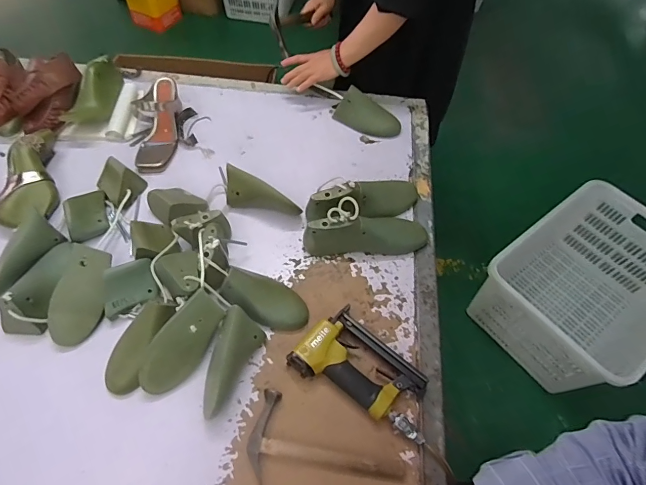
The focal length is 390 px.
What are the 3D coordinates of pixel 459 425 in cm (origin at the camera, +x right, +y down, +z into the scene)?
(47.2, 64.1, 139.3)

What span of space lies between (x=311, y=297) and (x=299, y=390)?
168 mm

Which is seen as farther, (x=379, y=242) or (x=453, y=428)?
(x=453, y=428)

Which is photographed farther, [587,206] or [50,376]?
[587,206]

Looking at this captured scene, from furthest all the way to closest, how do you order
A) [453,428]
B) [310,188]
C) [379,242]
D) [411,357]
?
[453,428]
[310,188]
[379,242]
[411,357]

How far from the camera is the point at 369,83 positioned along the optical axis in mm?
1053

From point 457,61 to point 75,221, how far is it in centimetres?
107.0

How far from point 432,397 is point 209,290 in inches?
15.98

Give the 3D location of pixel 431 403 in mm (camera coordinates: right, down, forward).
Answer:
(171, 257, 630)

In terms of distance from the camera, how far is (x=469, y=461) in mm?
1338

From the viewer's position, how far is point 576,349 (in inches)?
44.00

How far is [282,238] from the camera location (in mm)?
791

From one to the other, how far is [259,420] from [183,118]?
28.53 inches

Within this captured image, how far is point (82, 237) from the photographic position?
28.45 inches

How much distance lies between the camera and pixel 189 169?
34.37 inches

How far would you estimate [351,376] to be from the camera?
63.0 centimetres

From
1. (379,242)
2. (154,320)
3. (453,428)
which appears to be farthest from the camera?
(453,428)

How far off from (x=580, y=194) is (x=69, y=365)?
1.76 m

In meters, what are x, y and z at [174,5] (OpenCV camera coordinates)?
(-0.912, -1.448, 2.325)

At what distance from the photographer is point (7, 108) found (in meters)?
0.85

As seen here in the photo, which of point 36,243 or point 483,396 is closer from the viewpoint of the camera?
point 36,243

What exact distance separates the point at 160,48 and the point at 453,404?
2.60m

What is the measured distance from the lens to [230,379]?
0.59m
